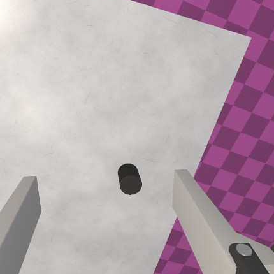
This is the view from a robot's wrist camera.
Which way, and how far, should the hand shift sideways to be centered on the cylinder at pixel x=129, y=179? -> Right 2.7 centimeters
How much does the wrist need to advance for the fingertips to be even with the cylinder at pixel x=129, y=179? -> About 10.4 centimeters
